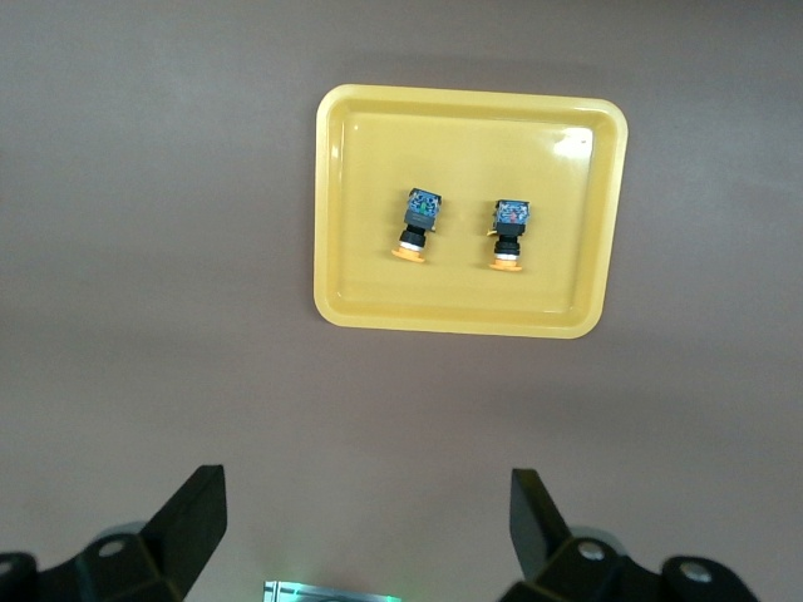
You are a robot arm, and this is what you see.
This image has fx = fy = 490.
the yellow tray width (real): 0.331 m
the yellow tray depth estimate: 0.546 m
